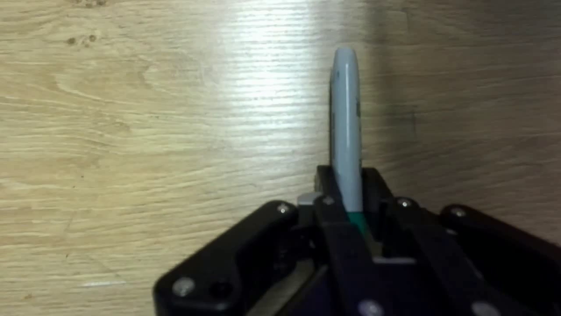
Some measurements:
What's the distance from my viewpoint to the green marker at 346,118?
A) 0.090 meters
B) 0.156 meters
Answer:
B)
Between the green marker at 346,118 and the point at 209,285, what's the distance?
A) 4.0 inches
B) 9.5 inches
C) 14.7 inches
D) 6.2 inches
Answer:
A)
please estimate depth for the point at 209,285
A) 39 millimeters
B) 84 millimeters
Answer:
B)
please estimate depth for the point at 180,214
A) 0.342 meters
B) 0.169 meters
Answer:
B)
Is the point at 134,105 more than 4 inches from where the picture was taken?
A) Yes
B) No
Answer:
A)
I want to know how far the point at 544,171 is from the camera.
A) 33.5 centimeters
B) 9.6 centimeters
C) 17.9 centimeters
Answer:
C)
